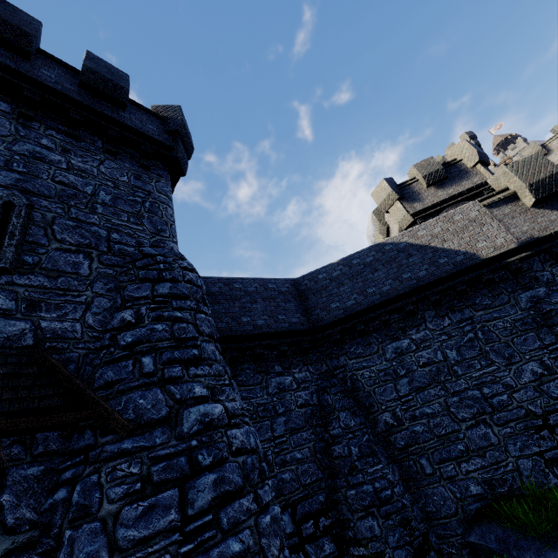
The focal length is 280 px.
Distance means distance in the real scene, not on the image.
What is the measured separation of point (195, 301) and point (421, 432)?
8.44m

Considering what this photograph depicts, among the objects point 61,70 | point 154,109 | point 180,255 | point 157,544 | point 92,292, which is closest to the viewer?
point 157,544

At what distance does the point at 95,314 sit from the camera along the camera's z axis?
568 cm

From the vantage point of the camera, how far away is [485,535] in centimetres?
746

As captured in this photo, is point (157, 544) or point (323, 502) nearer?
point (157, 544)

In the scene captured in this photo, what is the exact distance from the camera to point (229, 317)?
1005 cm

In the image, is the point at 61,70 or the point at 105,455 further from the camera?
the point at 61,70

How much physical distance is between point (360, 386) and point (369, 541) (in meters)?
4.28

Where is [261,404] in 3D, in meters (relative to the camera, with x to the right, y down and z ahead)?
(-0.56, 4.14, 9.16)

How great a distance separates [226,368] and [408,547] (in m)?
6.55

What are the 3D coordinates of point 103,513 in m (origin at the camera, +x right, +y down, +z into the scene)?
(-2.28, 3.05, 3.62)

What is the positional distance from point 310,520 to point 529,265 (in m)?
11.4

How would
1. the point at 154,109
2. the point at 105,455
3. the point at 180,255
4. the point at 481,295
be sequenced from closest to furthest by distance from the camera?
the point at 105,455
the point at 180,255
the point at 481,295
the point at 154,109

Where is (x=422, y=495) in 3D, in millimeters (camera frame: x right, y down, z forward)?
(4390, 6631, 8539)

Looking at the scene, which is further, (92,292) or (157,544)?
(92,292)

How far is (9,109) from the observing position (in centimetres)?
722

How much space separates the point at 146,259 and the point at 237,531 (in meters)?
5.82

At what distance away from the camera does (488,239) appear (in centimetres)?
1074

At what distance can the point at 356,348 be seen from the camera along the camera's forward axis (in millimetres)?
11031

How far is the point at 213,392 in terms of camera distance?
5.59 metres

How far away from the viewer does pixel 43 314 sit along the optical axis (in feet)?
16.7

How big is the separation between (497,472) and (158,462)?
9.66 metres

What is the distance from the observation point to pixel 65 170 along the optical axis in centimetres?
726
